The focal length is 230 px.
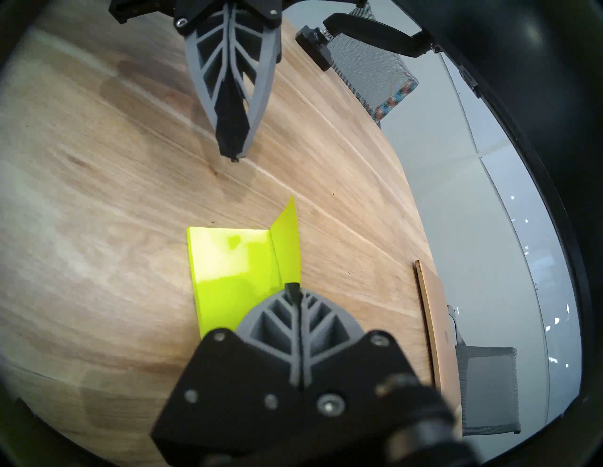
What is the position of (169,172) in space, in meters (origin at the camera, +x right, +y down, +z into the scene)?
(-0.081, -0.035, 0.137)

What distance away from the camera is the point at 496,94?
0.728ft

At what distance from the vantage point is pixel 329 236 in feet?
0.823

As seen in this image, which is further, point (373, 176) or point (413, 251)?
point (413, 251)

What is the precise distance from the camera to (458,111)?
208.2 centimetres

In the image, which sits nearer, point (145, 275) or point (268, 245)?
point (145, 275)

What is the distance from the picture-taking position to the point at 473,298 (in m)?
1.875

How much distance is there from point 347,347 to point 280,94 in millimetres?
307

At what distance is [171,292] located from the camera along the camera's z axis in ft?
0.378

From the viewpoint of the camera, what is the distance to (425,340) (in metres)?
0.375

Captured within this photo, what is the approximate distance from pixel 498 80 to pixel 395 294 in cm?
31.8

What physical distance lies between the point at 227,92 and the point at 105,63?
0.114 meters

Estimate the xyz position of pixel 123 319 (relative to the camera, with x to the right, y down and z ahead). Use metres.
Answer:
(-0.081, 0.042, 0.094)

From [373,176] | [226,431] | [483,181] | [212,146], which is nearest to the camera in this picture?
[226,431]

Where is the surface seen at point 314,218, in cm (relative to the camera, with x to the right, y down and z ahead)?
(1.7, -1.0, 24.1)

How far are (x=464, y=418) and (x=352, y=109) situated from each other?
119.7cm

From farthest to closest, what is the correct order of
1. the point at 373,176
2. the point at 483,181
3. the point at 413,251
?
the point at 483,181 > the point at 413,251 > the point at 373,176

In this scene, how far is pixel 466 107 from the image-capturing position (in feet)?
6.599

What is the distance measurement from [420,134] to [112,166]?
288.0 cm

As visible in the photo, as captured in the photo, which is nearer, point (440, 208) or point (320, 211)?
point (320, 211)

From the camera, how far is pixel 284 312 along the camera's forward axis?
0.318 feet

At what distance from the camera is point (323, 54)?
18.33 inches

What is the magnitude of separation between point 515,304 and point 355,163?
2.253 m
